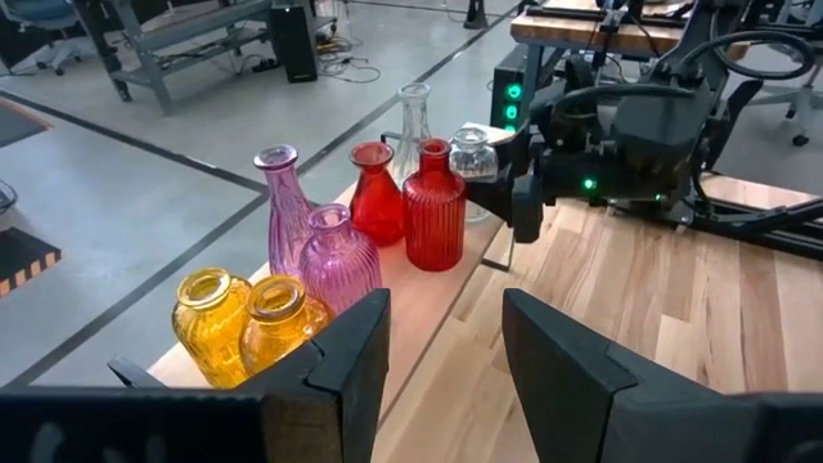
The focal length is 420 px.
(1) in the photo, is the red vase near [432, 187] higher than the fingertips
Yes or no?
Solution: Yes.
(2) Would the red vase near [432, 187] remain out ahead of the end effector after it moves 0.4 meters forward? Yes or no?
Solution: No.
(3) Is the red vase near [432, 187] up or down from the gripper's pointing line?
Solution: Down.
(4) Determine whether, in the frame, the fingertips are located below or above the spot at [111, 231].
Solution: Below.
